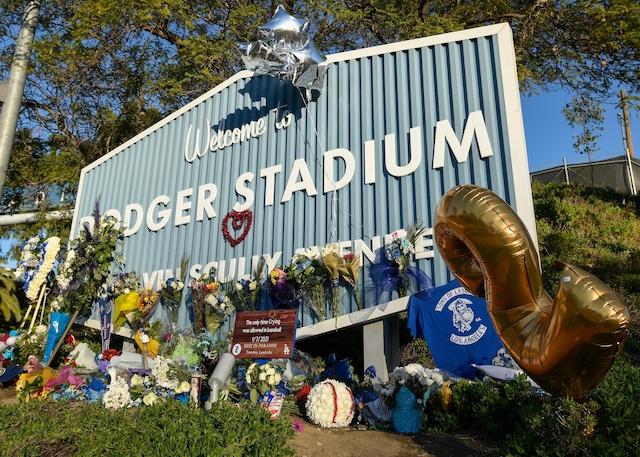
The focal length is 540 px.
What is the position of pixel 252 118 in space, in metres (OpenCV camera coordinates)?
(-1.15, -1.87, 9.23)

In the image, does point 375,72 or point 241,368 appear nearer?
point 241,368

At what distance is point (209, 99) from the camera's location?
33.5 ft

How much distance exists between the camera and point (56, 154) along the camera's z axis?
16.3 metres

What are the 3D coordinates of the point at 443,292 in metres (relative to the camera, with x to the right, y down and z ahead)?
(1.36, 0.71, 5.99)

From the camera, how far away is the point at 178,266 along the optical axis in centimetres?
931

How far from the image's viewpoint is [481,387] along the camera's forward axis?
4.67 meters

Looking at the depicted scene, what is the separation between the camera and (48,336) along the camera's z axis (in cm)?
845

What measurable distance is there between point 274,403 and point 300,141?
175 inches

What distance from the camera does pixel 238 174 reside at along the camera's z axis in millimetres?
9016

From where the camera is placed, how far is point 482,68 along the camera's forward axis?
6715 millimetres

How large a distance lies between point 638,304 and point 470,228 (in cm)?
673

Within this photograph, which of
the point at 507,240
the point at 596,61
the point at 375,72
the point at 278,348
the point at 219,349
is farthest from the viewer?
the point at 596,61

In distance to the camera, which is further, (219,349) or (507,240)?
(219,349)

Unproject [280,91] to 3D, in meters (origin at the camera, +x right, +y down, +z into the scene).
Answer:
(-0.65, -2.27, 8.99)

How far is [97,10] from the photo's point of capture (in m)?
13.3

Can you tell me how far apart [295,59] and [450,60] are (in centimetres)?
230

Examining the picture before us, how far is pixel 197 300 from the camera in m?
8.33

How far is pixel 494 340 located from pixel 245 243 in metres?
4.18

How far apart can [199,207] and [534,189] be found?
1106cm

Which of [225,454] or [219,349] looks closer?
[225,454]

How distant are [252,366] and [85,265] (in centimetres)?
483

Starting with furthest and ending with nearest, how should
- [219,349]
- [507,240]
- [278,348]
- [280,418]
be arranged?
[219,349] > [278,348] > [280,418] > [507,240]
